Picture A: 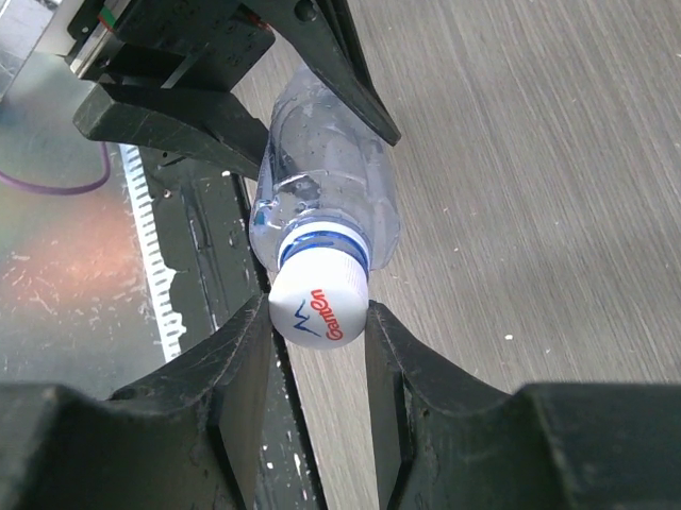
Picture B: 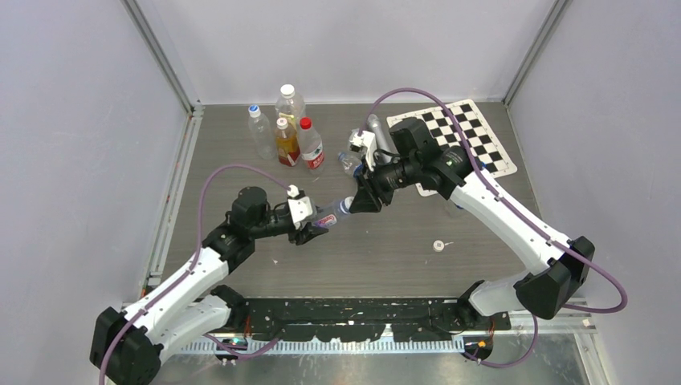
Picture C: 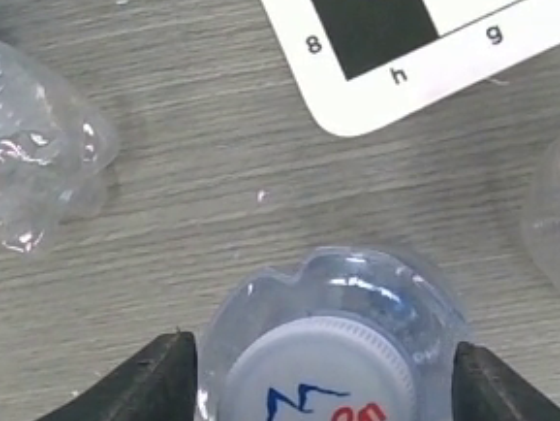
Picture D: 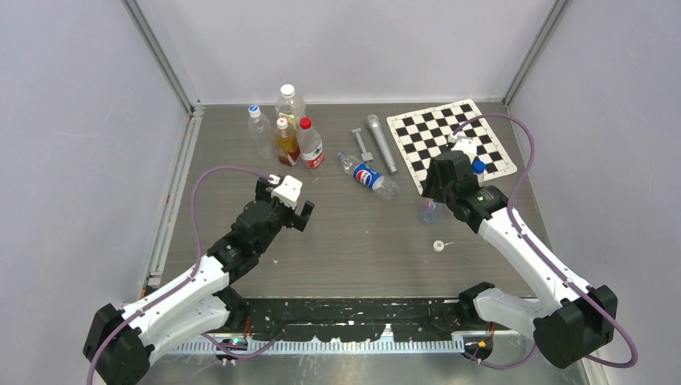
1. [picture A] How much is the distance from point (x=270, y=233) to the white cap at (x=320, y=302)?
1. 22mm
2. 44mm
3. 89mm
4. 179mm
2. 44mm
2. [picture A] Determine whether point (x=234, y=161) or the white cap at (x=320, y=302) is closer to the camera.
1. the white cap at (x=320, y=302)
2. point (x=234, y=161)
1. the white cap at (x=320, y=302)
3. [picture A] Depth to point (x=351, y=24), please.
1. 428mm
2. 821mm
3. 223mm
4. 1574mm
3. 223mm
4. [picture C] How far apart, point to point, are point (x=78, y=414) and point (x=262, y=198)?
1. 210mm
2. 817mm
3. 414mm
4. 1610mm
1. 210mm
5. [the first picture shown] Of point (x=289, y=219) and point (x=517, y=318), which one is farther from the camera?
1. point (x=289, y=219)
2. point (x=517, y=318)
2. point (x=517, y=318)
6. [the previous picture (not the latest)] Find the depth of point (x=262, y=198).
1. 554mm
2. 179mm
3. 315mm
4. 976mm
3. 315mm
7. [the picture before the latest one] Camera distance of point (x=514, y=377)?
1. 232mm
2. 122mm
2. 122mm
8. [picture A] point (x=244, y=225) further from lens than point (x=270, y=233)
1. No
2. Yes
2. Yes
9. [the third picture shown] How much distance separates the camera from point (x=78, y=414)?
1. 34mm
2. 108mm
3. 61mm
2. 108mm
